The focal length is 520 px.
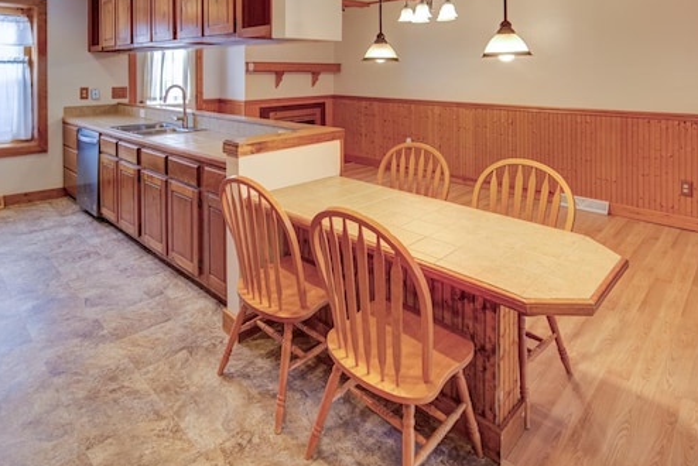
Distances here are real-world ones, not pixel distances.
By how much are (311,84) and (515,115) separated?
305 centimetres

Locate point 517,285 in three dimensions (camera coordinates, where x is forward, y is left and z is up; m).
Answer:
(1.51, -0.48, -0.15)

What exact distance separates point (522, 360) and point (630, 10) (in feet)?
13.9

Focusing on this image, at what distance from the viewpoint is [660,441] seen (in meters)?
2.04

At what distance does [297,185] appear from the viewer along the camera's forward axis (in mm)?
2736

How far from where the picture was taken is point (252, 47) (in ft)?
20.3

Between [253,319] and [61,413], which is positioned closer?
[61,413]

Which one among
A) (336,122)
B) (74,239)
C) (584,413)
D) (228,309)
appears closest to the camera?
(584,413)

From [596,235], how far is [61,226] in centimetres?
469

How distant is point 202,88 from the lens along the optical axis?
6.07 meters

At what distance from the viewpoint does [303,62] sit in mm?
7156

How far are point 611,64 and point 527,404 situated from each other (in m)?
4.18

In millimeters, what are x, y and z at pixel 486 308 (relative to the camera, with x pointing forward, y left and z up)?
(1872, -484, -264)

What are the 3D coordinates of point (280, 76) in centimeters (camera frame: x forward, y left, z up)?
(688, 92, 210)

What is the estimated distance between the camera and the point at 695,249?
428cm

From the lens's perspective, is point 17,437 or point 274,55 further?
point 274,55

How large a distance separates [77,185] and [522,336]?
15.0ft

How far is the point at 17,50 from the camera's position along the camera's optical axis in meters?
4.91

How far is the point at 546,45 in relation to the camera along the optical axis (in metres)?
5.47

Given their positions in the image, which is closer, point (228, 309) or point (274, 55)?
point (228, 309)

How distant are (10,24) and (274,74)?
300 cm

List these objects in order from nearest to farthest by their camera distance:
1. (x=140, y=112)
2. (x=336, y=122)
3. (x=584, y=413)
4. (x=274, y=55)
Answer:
1. (x=584, y=413)
2. (x=140, y=112)
3. (x=274, y=55)
4. (x=336, y=122)

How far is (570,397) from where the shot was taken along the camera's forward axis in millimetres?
2298
